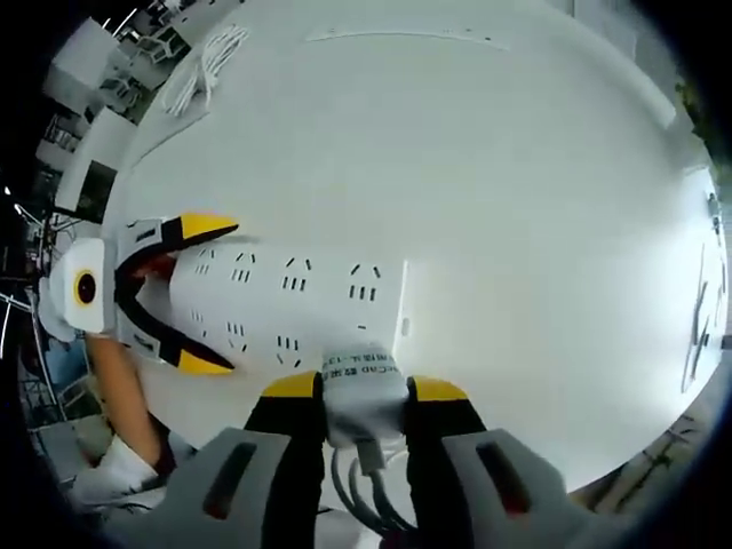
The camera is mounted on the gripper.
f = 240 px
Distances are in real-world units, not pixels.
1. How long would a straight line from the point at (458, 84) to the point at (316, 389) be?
11.1 inches
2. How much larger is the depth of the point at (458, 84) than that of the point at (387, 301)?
1.4 inches
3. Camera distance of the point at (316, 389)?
3.6 inches
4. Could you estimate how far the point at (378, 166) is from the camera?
7.1 inches
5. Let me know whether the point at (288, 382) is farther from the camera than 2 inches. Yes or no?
yes
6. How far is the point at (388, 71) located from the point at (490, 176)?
6.2 inches
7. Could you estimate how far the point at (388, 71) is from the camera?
7.4 inches
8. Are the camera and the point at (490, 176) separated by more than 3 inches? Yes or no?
yes
